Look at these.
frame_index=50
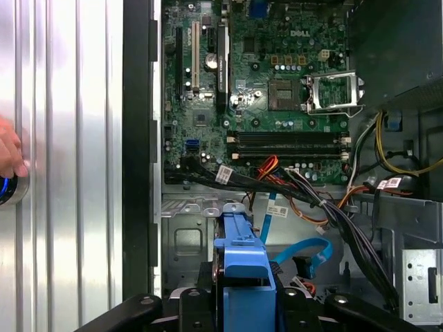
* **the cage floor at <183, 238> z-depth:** 37 cm
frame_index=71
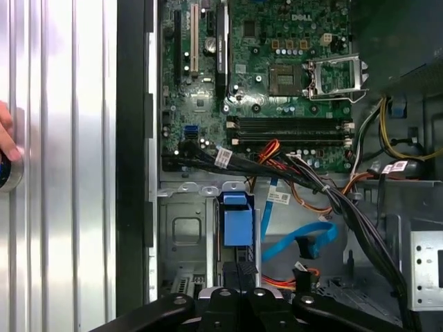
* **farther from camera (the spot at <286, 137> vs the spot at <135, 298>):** The spot at <286, 137>
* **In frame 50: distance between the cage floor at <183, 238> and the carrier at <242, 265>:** 26 cm
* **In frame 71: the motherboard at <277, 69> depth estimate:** 35 cm
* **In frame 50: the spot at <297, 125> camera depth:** 36 cm
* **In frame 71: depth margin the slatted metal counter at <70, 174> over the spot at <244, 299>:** 24 cm
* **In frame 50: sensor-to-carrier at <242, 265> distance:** 11 cm
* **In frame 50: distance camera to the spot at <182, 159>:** 32 cm
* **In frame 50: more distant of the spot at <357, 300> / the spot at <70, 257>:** The spot at <70, 257>
